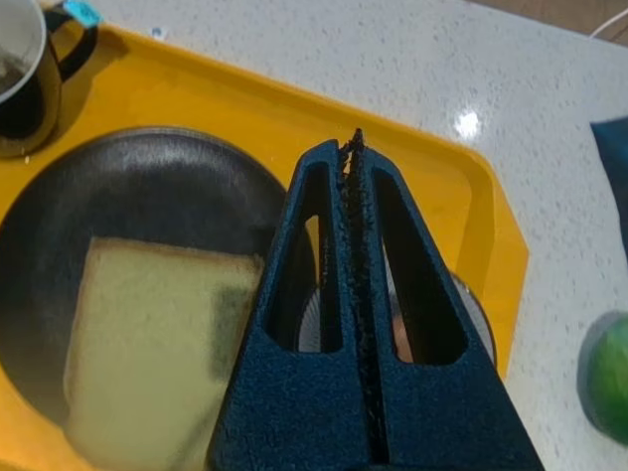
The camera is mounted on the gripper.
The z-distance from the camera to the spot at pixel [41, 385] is 35.5 centimetres.
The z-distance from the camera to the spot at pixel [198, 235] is 37.9 centimetres.
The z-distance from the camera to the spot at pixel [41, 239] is 37.6 centimetres.
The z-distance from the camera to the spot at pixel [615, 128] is 45.5 centimetres.
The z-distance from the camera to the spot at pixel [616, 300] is 42.8 centimetres.
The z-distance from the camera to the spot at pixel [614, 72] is 46.7 centimetres.
